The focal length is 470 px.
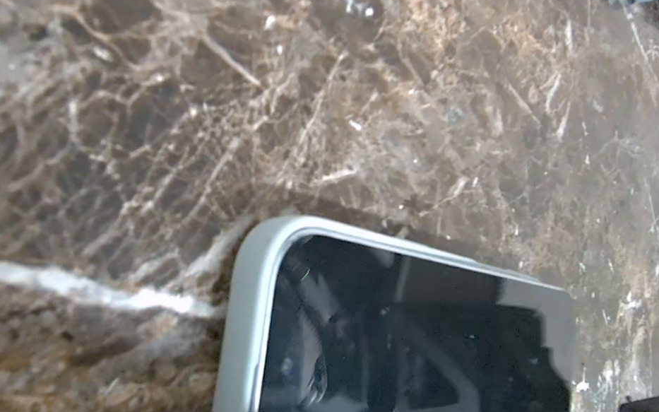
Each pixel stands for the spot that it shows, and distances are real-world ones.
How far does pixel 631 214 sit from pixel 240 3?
0.293 m

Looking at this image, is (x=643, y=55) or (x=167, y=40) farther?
(x=643, y=55)

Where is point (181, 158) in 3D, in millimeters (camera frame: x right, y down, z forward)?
(-32, -9, 96)

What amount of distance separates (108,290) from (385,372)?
0.074 m

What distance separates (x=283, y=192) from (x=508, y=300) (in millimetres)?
98

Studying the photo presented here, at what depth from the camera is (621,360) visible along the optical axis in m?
0.304

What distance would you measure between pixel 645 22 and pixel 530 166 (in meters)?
0.203

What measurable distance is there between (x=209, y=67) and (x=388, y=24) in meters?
0.070

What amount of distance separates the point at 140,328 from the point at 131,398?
0.012 metres

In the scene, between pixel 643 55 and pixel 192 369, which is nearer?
pixel 192 369

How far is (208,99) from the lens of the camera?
10.1 centimetres

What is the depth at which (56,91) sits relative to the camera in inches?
3.01

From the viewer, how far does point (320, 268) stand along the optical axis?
109 mm

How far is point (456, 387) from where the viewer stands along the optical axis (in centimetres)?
15.3

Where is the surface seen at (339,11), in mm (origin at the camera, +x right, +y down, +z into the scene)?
(1, -50, 134)

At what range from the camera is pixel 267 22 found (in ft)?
0.375

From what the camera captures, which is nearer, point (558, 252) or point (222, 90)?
point (222, 90)

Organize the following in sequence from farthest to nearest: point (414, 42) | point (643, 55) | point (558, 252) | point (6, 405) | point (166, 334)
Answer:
point (643, 55)
point (558, 252)
point (414, 42)
point (166, 334)
point (6, 405)

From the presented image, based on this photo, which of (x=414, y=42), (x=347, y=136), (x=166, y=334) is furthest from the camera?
(x=414, y=42)

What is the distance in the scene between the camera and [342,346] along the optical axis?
11.5cm

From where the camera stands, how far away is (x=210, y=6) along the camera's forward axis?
0.102m

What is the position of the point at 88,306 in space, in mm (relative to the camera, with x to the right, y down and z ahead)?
(-44, 17, 80)

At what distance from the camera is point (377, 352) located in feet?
0.408
